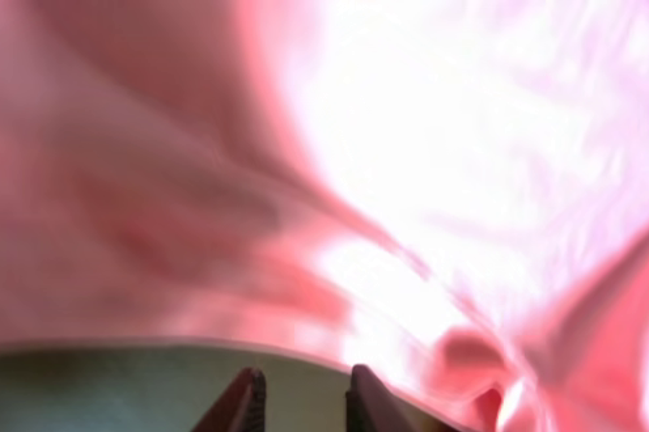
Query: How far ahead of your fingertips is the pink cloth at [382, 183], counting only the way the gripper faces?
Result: I'd say 9.2 centimetres.
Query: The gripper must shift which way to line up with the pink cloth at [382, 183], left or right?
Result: Right, I think.
